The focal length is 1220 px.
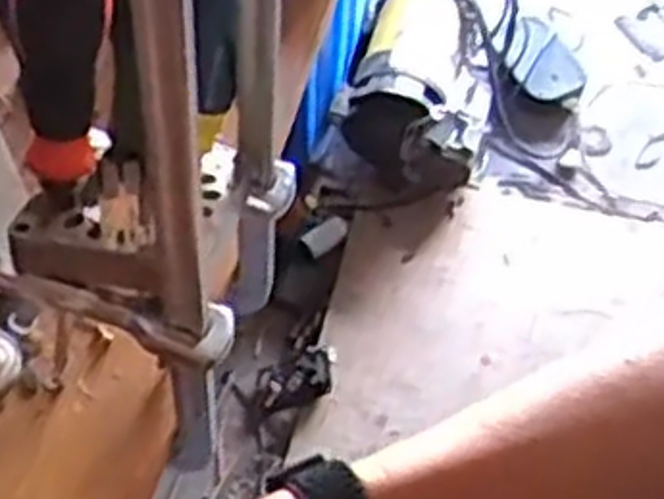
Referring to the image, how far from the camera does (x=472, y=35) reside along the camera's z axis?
1.546 m

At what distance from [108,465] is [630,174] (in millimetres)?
1154

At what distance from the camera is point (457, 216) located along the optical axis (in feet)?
4.795

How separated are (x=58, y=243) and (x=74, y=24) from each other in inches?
3.15

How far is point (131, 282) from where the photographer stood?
442 mm

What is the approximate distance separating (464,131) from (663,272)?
286 millimetres

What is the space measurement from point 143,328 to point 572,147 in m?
1.178

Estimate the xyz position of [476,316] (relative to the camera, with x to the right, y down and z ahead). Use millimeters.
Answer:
(162, 75, 1365)

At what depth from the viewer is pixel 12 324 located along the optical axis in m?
0.526

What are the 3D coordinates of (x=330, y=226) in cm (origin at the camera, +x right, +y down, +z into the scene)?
(-0.2, -2.8, 143.8)

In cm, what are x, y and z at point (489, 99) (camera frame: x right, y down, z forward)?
(19.4, -18.4, 148.6)

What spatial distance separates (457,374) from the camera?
1.320m

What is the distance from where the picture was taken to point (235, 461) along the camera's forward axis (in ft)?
4.231

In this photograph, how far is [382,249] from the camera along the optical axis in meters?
1.436

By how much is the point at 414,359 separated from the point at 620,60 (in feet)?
1.814

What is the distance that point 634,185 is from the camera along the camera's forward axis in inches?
60.02

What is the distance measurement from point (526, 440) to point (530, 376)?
920mm

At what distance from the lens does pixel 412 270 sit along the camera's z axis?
1.420 meters

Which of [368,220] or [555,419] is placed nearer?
[555,419]
